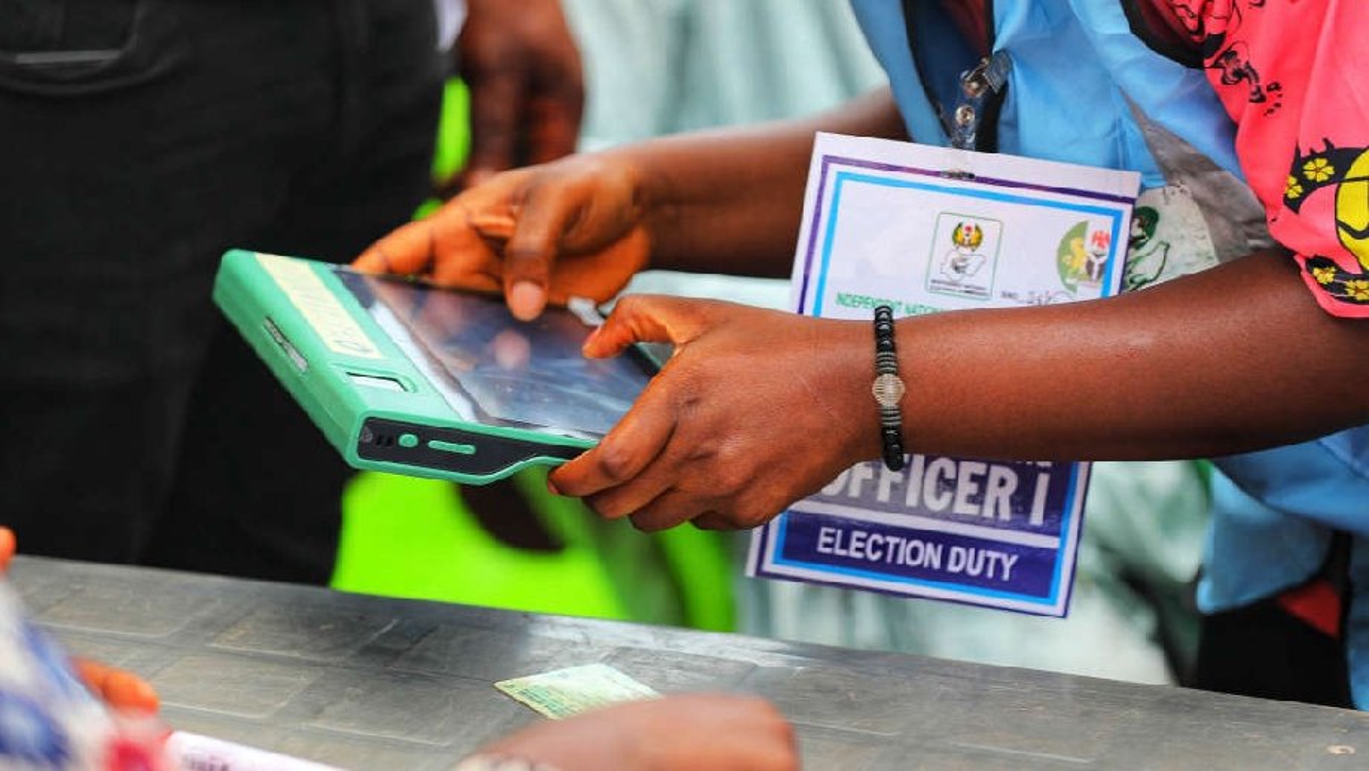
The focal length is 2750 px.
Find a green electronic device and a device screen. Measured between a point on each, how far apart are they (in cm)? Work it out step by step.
Green electronic device: pixel (426, 369), depth ≈ 111.1 cm
Device screen: pixel (505, 357), depth ≈ 116.6 cm
Difference across the image ≈ 2.9 cm
Depth difference = 116.6 − 111.1 = 5.5 cm
Total distance = √(difference across the image² + depth difference²) = √(2.9² + 5.5²) = 6.2 cm
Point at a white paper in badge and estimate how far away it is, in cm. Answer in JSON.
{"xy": [939, 268], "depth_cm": 115.1}
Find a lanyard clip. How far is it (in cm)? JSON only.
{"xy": [975, 97], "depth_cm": 115.2}
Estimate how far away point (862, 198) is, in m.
1.15
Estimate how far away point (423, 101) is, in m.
1.49
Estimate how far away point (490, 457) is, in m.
1.05
